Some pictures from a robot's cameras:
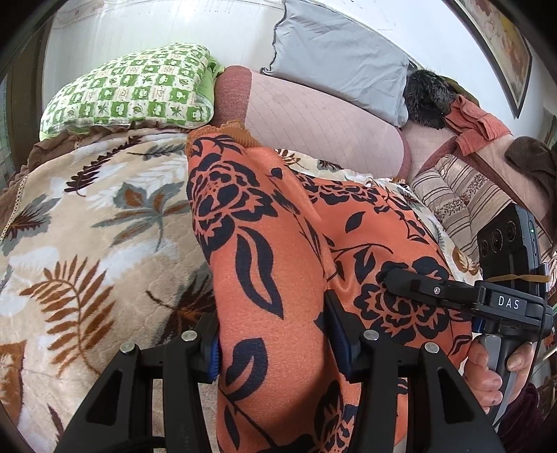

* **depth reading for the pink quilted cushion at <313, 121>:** 56.2cm
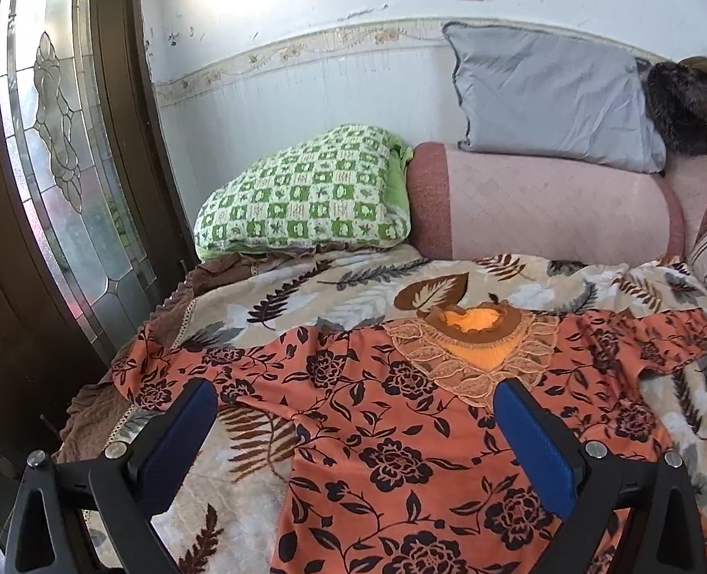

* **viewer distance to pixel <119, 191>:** 81.2cm
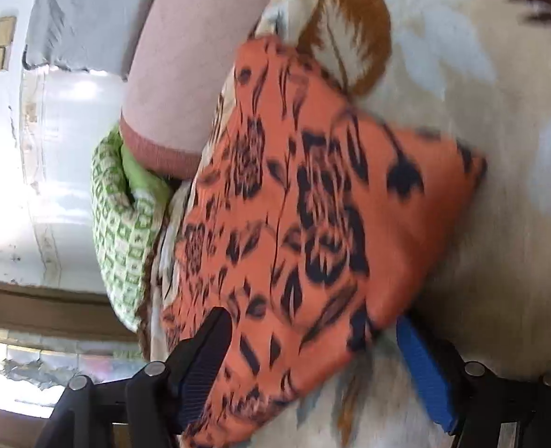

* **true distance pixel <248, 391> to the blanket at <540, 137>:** 23.0cm
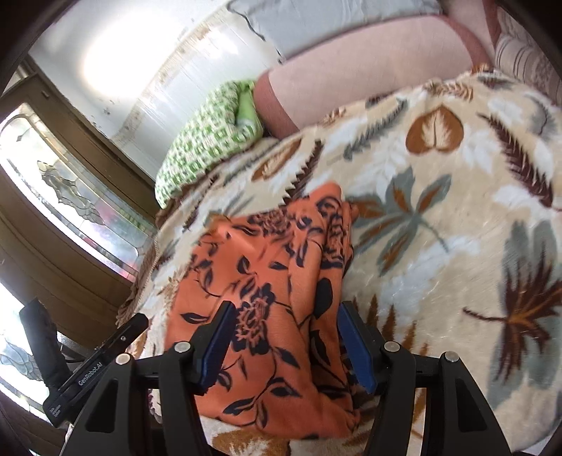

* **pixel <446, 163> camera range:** 20.4cm
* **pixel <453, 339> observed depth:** 11.1cm
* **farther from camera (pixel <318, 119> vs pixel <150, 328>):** Pixel <318, 119>
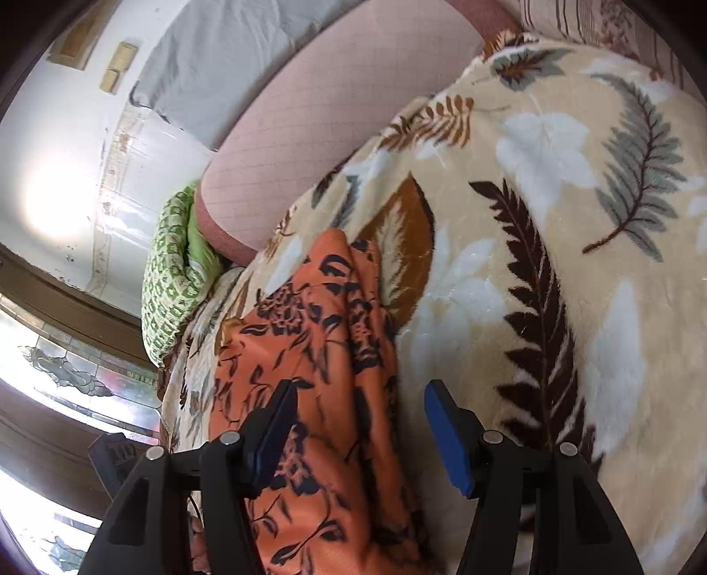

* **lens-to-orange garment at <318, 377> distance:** 16.3cm
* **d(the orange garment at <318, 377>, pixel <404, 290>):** 9.3cm
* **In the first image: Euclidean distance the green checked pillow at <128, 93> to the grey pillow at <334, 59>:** 64.5cm
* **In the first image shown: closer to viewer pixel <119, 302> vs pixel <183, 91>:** Pixel <119, 302>
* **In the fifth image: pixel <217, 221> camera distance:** 50.8cm
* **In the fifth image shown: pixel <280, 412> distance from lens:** 9.4cm
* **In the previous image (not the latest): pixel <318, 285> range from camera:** 16.2cm
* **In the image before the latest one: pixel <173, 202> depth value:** 65.0cm
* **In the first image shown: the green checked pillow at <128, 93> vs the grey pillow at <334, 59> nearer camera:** The green checked pillow
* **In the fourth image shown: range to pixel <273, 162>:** 48.5cm
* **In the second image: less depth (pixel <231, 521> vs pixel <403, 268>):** Pixel <231, 521>
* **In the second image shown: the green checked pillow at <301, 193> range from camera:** 67.4cm
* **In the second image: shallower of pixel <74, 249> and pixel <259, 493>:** Pixel <259, 493>
